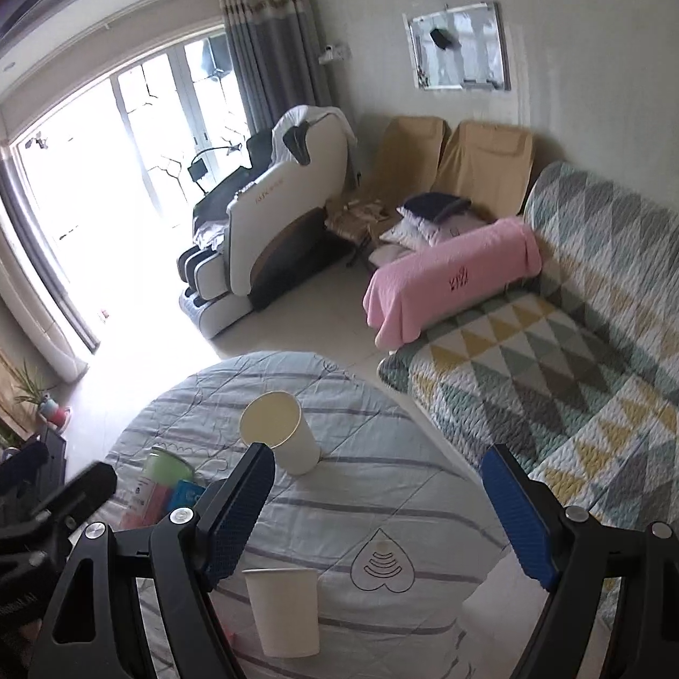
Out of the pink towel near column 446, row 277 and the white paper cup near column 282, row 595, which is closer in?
I'd say the white paper cup.
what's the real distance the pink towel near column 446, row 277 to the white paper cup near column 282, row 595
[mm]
That's roughly 871 millimetres.
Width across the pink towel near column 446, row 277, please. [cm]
Around 20.9 centimetres across.
